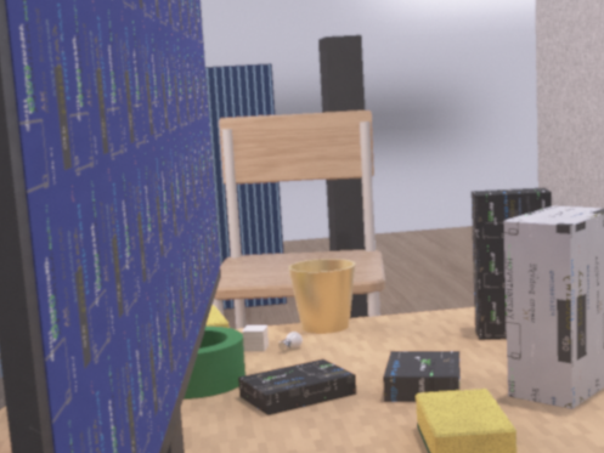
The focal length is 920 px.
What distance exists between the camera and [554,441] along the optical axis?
30.92 inches

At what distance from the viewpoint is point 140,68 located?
0.429 m

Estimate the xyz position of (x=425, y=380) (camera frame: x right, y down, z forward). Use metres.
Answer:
(0.121, 0.150, 0.895)

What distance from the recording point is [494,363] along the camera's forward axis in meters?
1.005

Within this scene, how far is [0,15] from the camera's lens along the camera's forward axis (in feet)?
0.720

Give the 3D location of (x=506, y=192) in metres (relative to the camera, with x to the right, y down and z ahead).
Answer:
(0.238, -0.040, 1.073)

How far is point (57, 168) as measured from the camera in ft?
0.862

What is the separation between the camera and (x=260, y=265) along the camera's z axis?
8.104 feet

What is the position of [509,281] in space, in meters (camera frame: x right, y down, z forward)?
(0.199, 0.052, 0.879)

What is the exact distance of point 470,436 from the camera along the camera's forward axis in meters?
0.733

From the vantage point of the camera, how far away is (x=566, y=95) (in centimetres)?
205.4

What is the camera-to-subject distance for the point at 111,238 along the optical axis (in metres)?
0.334
